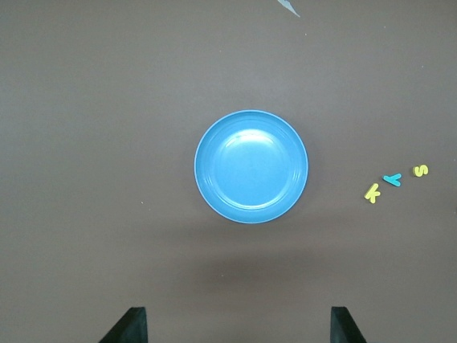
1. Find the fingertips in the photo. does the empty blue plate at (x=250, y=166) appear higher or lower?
higher
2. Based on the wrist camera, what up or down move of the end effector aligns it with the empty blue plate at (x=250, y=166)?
3.2 inches up
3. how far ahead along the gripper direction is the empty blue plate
15.9 inches
